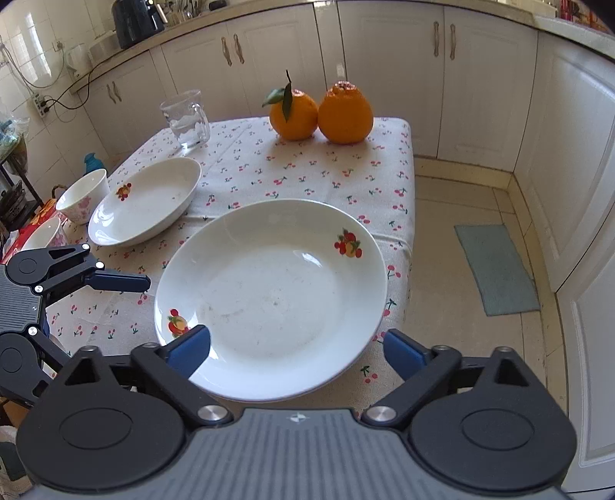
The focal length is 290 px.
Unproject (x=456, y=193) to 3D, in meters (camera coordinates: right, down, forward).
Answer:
(0.674, -0.303, 1.061)

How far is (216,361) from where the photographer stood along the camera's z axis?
0.19 metres

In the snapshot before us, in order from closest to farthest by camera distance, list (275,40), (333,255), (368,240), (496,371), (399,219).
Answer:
1. (496,371)
2. (368,240)
3. (333,255)
4. (399,219)
5. (275,40)

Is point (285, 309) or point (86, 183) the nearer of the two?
point (285, 309)

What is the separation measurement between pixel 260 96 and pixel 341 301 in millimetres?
1176

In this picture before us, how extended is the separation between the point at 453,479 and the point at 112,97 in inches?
75.74

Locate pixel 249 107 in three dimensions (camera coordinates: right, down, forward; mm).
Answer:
(-224, -709, 1147)

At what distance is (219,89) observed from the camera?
3.595 feet

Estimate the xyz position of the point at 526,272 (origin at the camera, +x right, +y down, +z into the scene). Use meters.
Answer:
(0.798, 0.030, 0.768)

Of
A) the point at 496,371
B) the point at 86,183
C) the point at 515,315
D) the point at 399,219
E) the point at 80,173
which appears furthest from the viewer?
the point at 80,173

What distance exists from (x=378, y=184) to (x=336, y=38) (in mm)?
881

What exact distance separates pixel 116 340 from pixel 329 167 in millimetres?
320

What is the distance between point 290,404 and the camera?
0.581 feet

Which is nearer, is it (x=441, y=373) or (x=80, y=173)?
(x=441, y=373)

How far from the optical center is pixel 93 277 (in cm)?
19.0

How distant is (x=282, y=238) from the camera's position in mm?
262

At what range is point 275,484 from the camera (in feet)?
0.12

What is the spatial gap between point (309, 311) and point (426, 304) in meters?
0.69

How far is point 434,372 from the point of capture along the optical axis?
2.99 inches

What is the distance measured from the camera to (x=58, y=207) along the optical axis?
0.34 meters

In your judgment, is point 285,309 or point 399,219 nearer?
point 285,309

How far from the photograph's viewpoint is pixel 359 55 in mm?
834

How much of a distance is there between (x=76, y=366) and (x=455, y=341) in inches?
33.05
